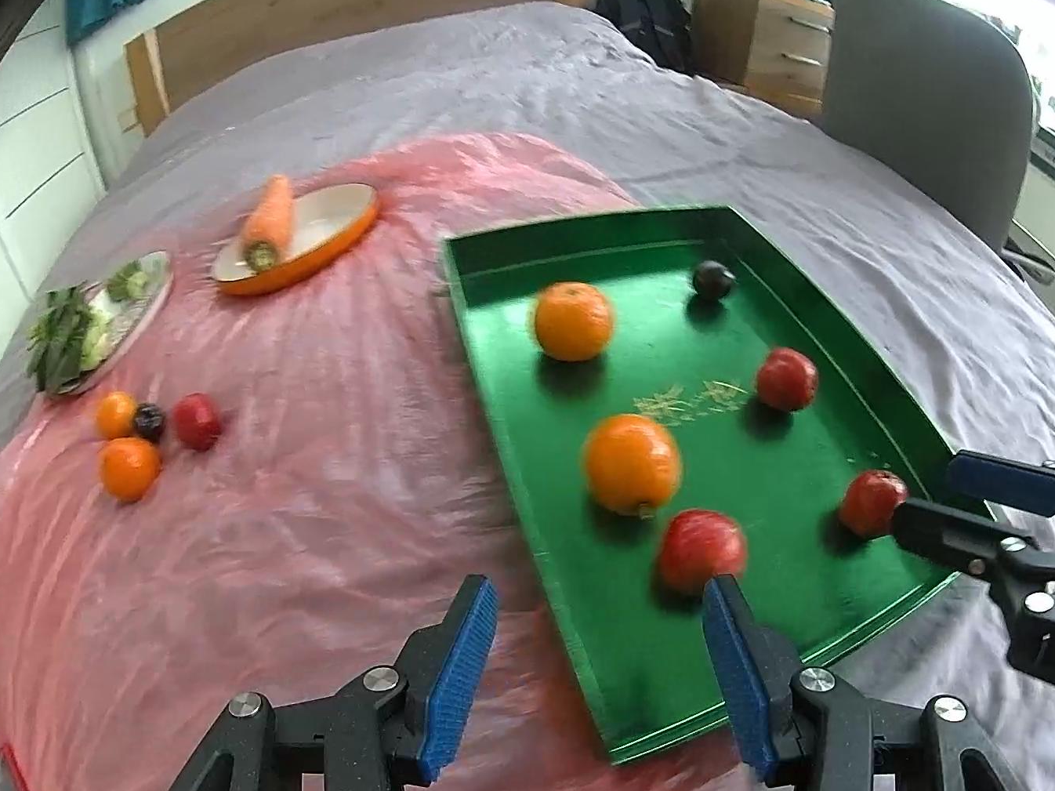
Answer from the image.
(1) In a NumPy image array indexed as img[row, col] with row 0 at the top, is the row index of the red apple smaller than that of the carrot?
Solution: no
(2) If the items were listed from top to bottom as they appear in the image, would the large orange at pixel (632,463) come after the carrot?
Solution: yes
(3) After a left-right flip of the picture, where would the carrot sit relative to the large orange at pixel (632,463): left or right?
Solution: right
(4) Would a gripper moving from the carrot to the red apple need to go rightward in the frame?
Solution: yes
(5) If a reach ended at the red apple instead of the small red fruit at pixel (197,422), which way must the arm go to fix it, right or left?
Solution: left
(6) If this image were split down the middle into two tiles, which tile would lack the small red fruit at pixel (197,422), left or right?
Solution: right
